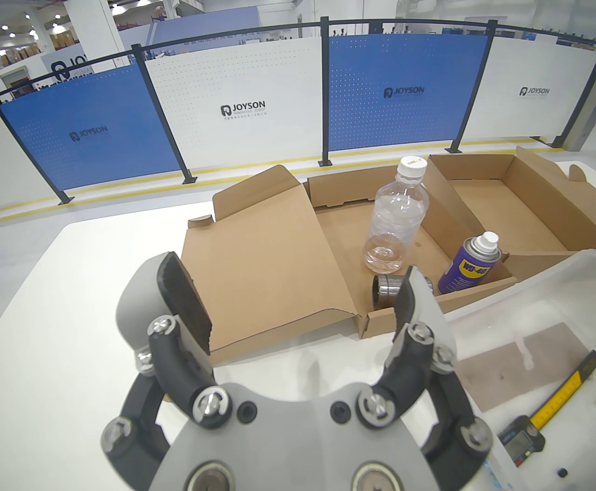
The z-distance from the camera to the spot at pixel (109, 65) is 158.5cm.
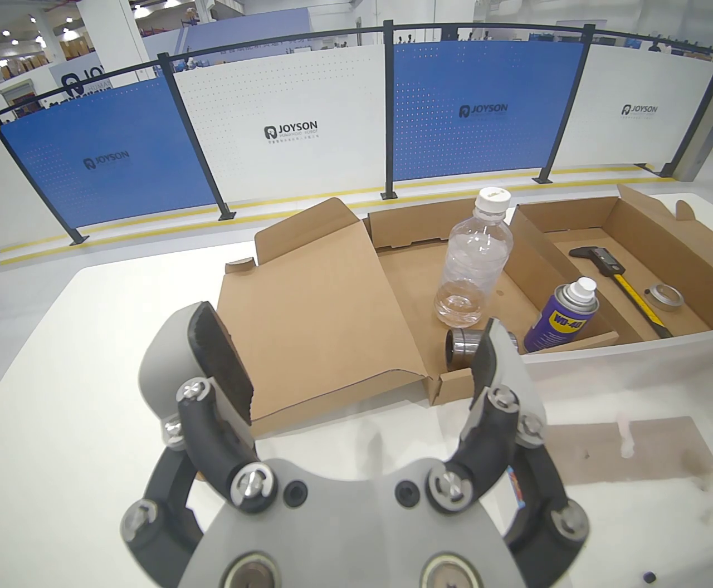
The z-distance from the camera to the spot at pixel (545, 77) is 176.1cm.
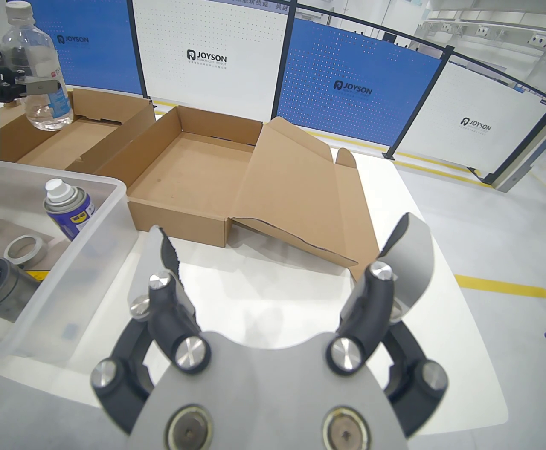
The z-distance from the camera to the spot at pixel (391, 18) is 210.9cm.
